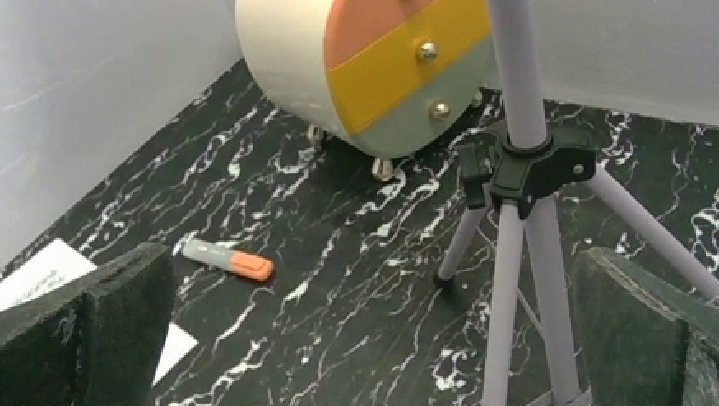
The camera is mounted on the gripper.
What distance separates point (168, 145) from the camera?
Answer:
98.4 centimetres.
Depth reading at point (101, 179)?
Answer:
96.9 centimetres.
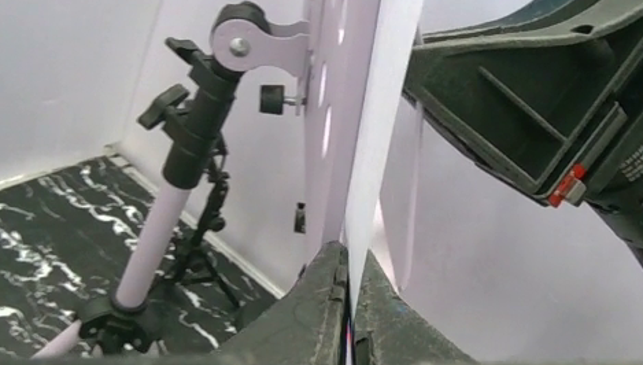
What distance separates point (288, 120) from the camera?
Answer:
89.2 centimetres.
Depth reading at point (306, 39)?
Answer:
31.9 centimetres.
